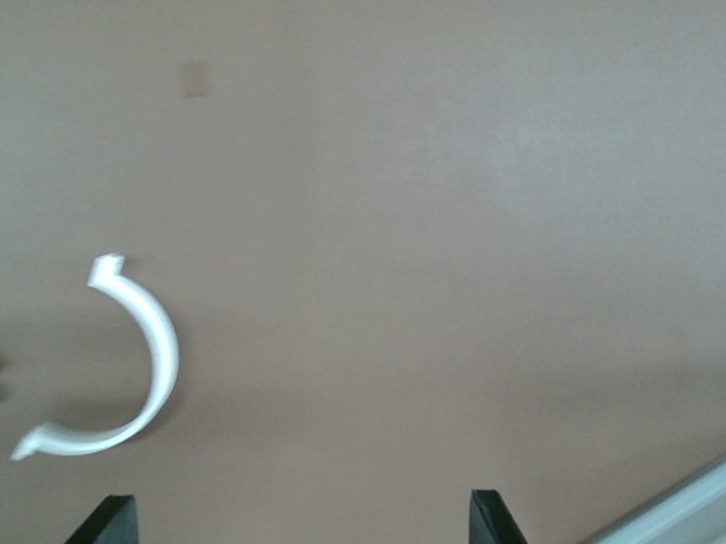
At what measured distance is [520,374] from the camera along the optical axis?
532 mm

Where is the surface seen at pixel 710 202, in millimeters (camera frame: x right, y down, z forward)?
(321, -63, 531)

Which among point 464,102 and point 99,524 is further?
point 464,102

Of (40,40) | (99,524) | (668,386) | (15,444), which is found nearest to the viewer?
(99,524)

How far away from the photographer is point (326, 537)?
532mm

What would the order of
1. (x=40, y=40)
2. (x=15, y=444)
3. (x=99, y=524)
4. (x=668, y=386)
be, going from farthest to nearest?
(x=668, y=386) > (x=15, y=444) > (x=40, y=40) > (x=99, y=524)

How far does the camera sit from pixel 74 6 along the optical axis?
465 millimetres

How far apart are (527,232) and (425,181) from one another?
10.5cm

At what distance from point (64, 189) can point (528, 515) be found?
1.726 feet

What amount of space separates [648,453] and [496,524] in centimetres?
50.3

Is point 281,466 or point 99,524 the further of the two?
point 281,466

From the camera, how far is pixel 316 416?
51.9 centimetres

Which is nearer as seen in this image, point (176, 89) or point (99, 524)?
point (99, 524)

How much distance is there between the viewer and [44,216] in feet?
1.572

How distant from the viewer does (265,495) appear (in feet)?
1.714

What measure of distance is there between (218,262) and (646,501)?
0.473 m

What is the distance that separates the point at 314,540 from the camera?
0.531 m

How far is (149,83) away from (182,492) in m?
0.369

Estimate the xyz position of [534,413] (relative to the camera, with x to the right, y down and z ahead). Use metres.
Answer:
(0.163, 0.135, 0.537)

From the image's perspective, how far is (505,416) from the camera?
53.5 centimetres

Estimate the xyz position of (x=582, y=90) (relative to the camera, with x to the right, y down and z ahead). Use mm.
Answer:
(194, -160, 510)

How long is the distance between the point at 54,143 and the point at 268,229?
19.6 centimetres

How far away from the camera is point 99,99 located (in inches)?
18.65
